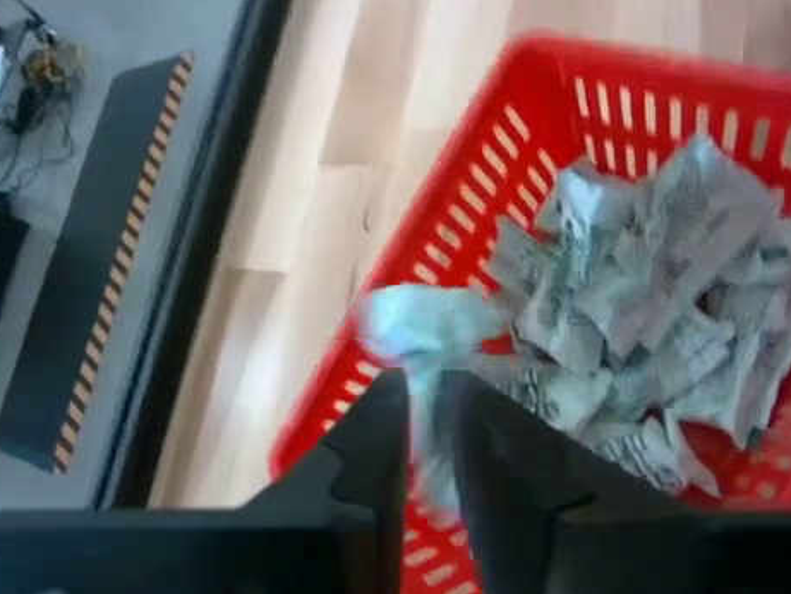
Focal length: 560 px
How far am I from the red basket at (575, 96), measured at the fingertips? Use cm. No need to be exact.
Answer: 11 cm
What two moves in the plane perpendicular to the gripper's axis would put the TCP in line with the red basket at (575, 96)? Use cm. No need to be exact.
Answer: right by 5 cm; up by 6 cm
